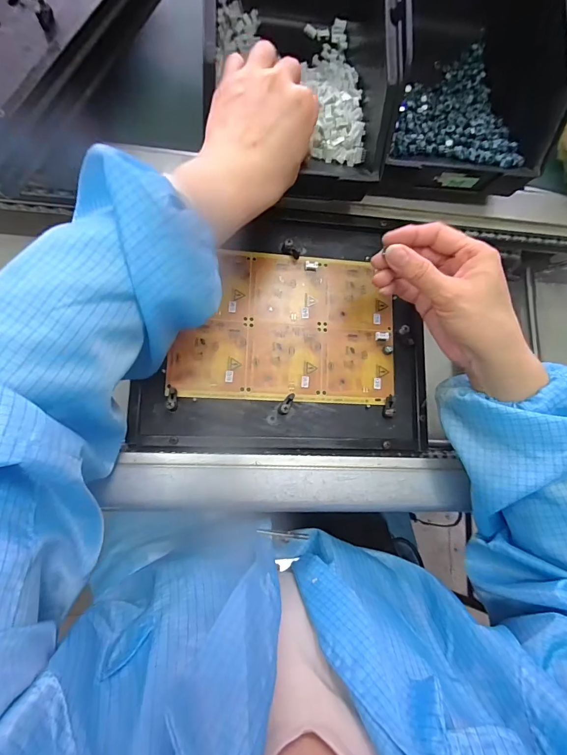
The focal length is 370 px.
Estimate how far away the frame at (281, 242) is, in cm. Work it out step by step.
Edge pixels: (129, 384), (425, 384)
Physical size ~ 27.7 cm
Apparent size = 425 - 129 = 296 px
Depth = focal length * physical size / apparent size = 370 * 27.7 / 296 = 34.6 cm
